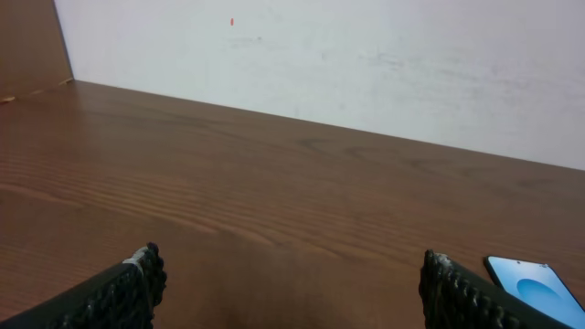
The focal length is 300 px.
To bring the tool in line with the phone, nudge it right.
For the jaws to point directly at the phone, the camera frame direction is down.
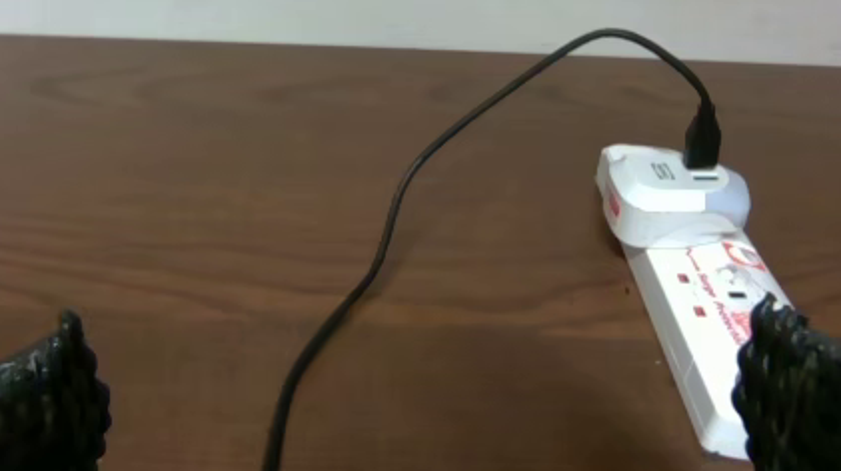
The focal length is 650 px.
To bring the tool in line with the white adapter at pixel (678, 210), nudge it right.
